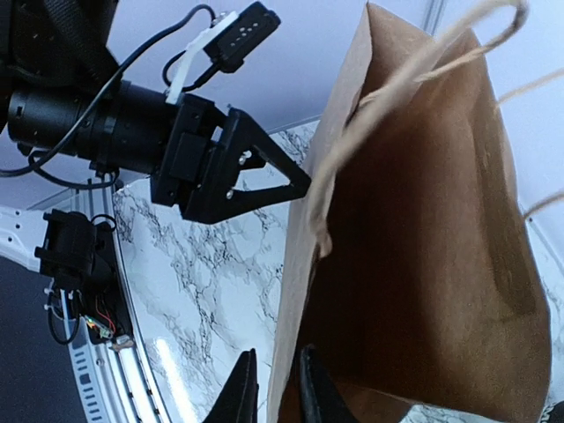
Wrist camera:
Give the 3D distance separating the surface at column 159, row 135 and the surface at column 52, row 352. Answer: 42.0 cm
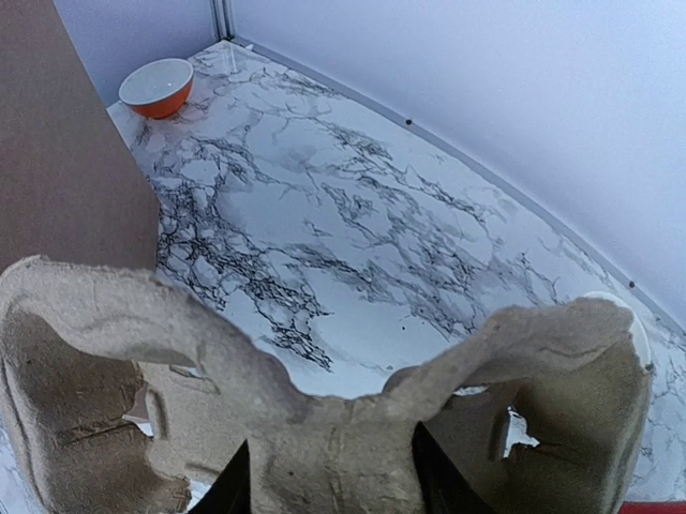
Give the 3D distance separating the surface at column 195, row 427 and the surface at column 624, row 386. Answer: 12.6 cm
